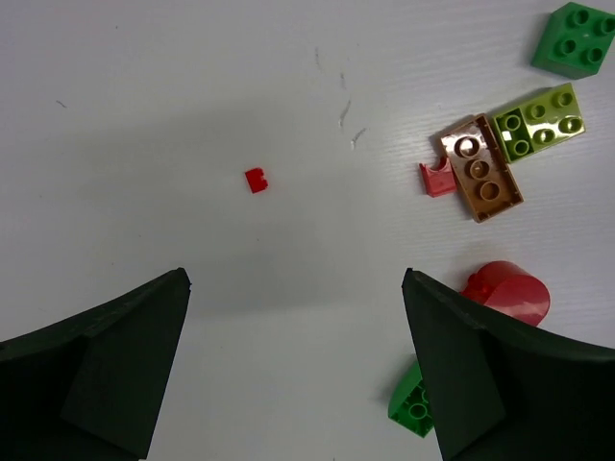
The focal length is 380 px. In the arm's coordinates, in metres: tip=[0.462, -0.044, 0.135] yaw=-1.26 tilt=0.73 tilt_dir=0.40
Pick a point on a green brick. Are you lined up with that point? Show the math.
Green brick: pixel (530, 127)
Where the gripper would land, going straight down: (315, 231)
Offset right in the picture ~ 0.134 m
Offset up in the picture ~ 0.067 m
Picture right, in the arm's axes = (cos(yaw), sin(yaw)) = (cos(-1.26), sin(-1.26)) = (0.306, -0.952)
Picture up, in the arm's axes = (-sin(yaw), cos(yaw)) = (0.952, 0.306)
Move = offset right * picture right + offset up * picture up = 0.134 * (0.306, -0.952) + 0.067 * (0.952, 0.306) = (0.105, -0.107) m
Goal = tip + move = (0.462, -0.044) + (0.105, -0.107) = (0.567, -0.151) m
Distance to move = sqrt(0.105**2 + (-0.107)**2) = 0.150 m
Lined up (within 0.02 m)? 0.150 >= 0.02, so no
